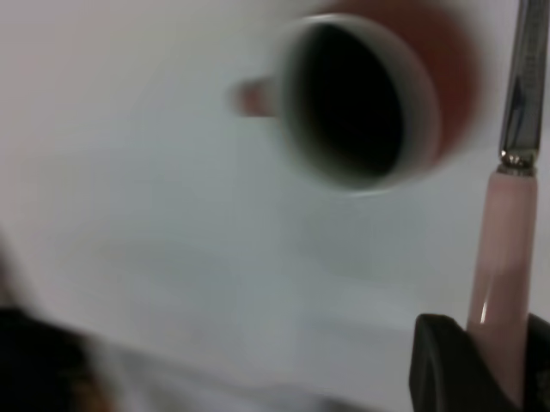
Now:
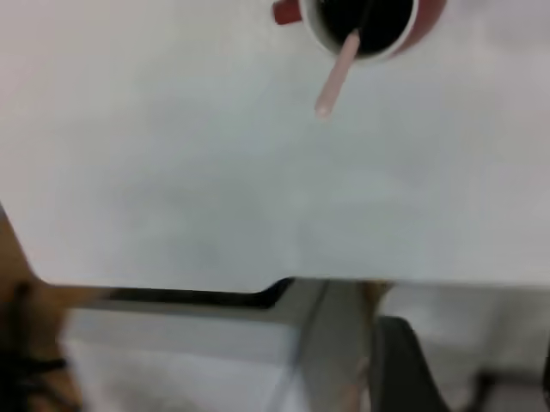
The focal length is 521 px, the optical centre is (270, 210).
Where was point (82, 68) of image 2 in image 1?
[65, 105]
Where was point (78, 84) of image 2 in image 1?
[62, 121]
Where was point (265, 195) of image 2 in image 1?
[248, 288]
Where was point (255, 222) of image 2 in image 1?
[235, 316]
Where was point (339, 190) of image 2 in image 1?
[335, 306]
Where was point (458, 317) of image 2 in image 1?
out of view
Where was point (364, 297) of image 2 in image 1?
hidden
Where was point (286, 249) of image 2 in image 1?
[267, 355]
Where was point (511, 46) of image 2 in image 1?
out of view
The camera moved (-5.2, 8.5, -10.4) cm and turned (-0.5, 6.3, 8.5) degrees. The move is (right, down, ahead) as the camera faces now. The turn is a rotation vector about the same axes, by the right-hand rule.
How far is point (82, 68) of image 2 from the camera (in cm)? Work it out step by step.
Match in image 1: (65, 105)
Lens distortion: small
With the camera's turn undone = (65, 105) rotated by (0.5, -6.3, -8.5) degrees = (-19, 132)
Shift in x = -19 - 82 = -101 px
Pixels from centre = -19 - 270 = -289 px
Depth = (focal length * move right - pixels from centre * move ahead) / shift = (521 * (-5.2) - (-289) * (-10.4)) / (-101) = (-2709.2 - 3005.6) / (-101) = -5714.8 / (-101) = 56.6 cm
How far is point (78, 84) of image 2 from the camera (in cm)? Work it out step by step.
Match in image 1: (62, 121)
Lens distortion: small
With the camera's turn undone = (62, 121) rotated by (0.5, -6.3, -8.5) degrees = (-20, 149)
Shift in x = -20 - 78 = -98 px
Pixels from centre = -20 - 270 = -290 px
Depth = (focal length * move right - pixels from centre * move ahead) / shift = (521 * (-5.2) - (-290) * (-10.4)) / (-98) = (-2709.2 - 3016) / (-98) = -5725.2 / (-98) = 58.4 cm
